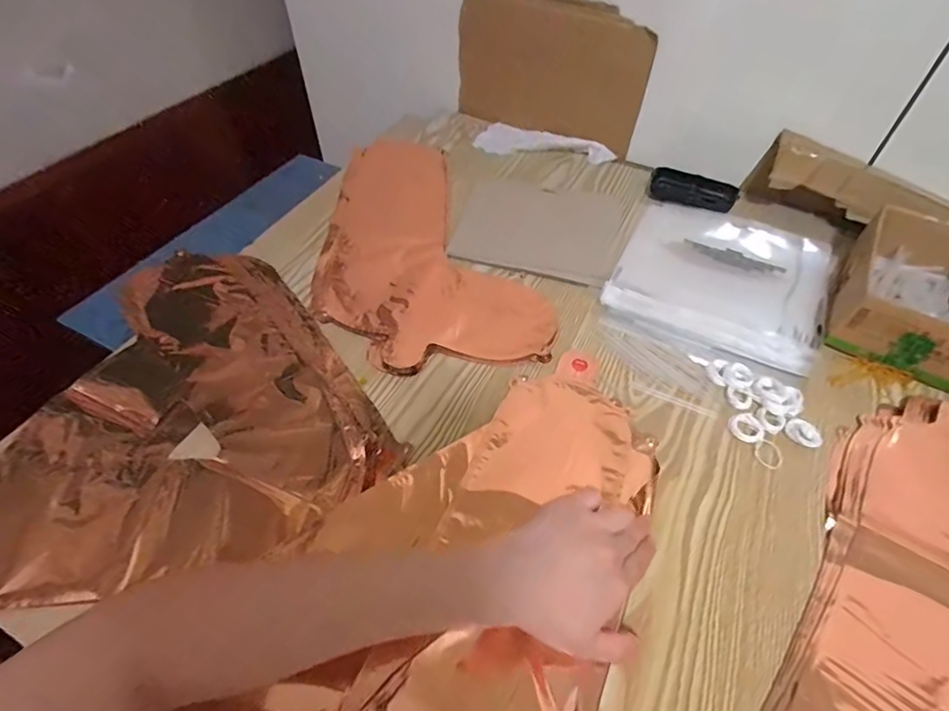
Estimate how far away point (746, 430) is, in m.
0.439
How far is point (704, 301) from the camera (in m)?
0.559
